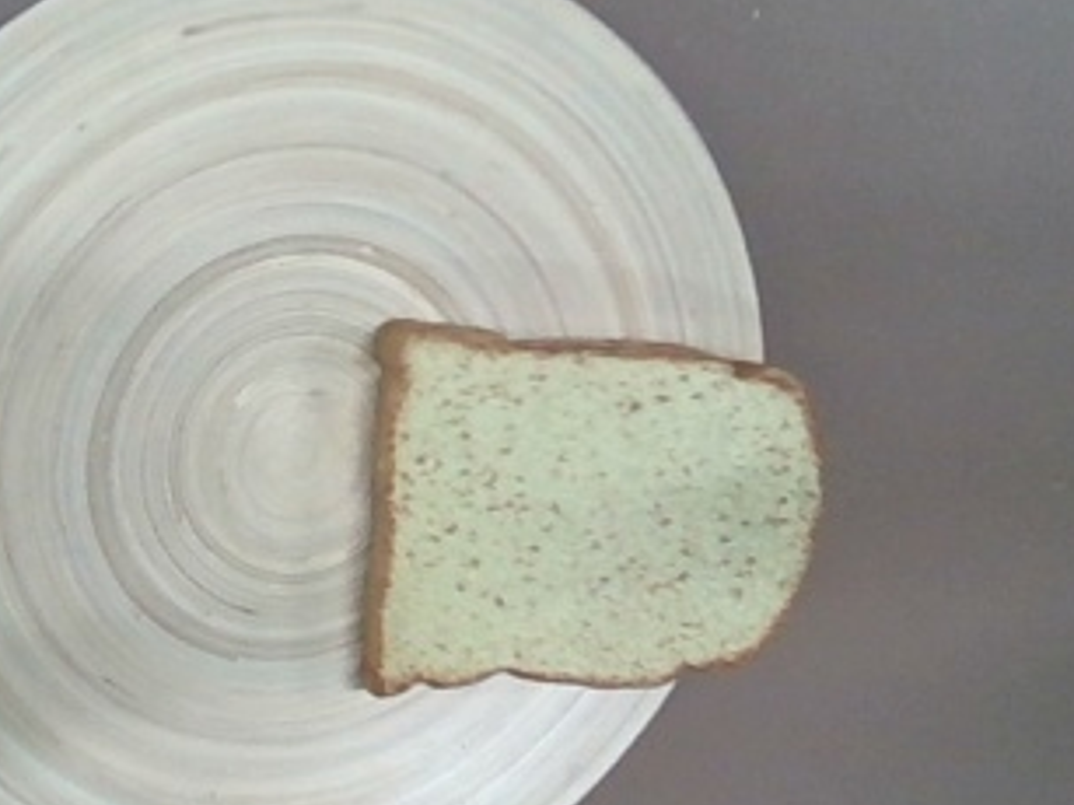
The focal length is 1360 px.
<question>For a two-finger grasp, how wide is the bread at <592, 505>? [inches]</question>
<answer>~5.5 inches.</answer>
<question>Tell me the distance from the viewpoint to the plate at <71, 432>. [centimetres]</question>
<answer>~37.8 centimetres.</answer>
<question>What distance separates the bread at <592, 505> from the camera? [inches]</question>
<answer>~16.5 inches.</answer>
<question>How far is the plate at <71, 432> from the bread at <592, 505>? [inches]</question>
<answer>~6.3 inches.</answer>
